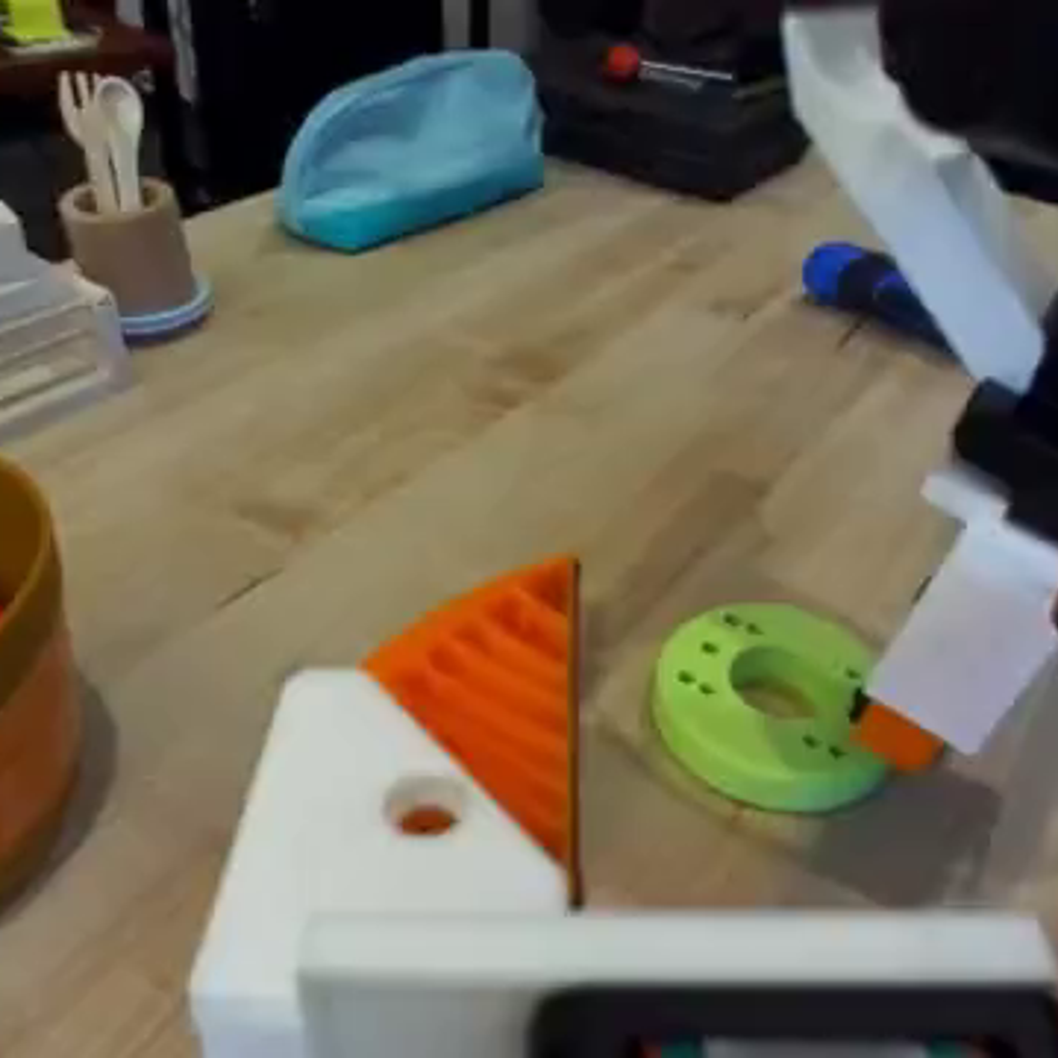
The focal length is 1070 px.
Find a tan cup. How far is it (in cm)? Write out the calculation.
Location: (127, 245)
Edges: (74, 259), (183, 234)
Size in pixels = √((183 - 74)² + (259 - 234)²) = 112 px
Real size ≈ 5.6 cm
Depth = focal length × real size / size in pixels = 1070 × 5.6 / 112 = 53.5 cm
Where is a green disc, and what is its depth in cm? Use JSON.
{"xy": [786, 762], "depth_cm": 35.4}
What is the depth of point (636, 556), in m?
0.464
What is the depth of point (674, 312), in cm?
66.3
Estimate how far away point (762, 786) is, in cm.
35.3
